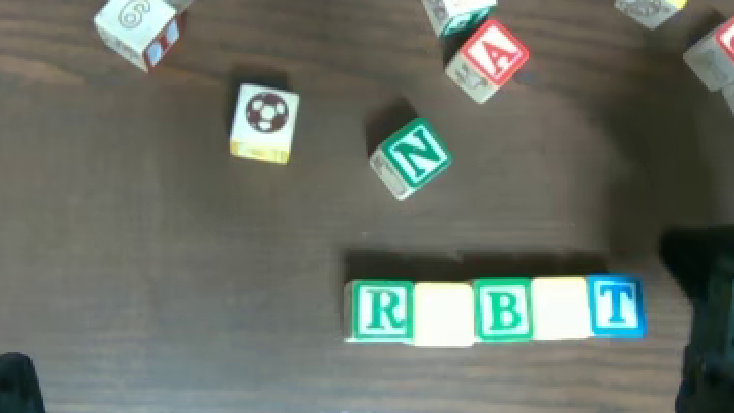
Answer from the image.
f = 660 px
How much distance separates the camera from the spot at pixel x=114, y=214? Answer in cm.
33.4 centimeters
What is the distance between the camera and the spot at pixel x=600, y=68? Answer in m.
0.400 meters
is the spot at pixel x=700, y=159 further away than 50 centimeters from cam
nope
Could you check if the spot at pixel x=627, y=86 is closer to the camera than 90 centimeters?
yep
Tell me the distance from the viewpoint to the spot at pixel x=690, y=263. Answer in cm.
32.6 centimeters
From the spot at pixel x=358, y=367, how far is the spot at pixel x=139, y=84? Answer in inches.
7.4 inches
